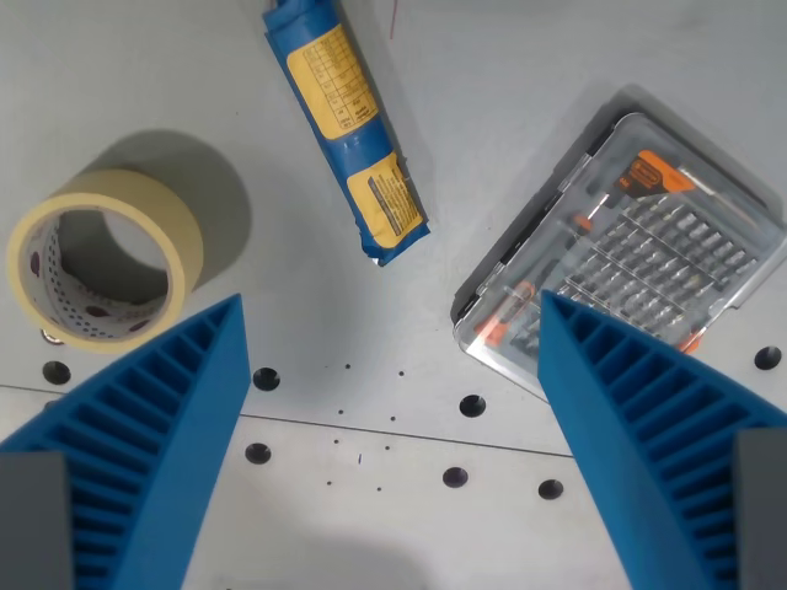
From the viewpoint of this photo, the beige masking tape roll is 43 cm away.
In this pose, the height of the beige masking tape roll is 5 cm.
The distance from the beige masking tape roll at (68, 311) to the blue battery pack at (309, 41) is 21 cm.
